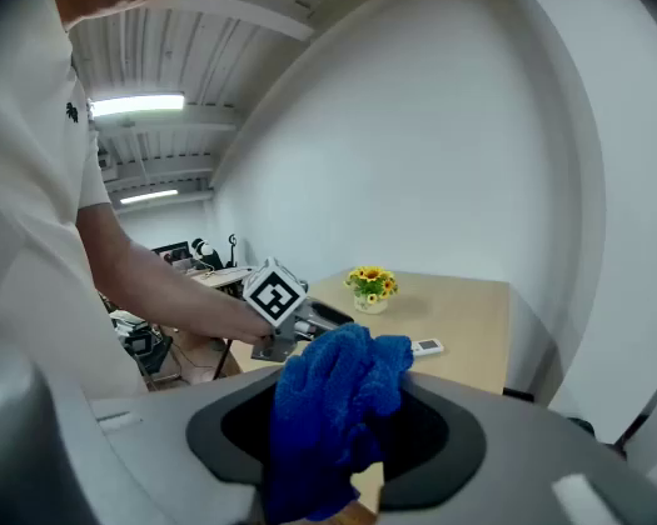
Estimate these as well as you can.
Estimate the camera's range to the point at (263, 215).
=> 223.2cm.
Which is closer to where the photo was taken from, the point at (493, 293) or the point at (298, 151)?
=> The point at (493, 293).
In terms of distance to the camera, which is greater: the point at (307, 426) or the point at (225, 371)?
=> The point at (225, 371).
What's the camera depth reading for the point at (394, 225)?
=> 105.7cm.
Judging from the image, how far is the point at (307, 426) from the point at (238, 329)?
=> 24.7cm.
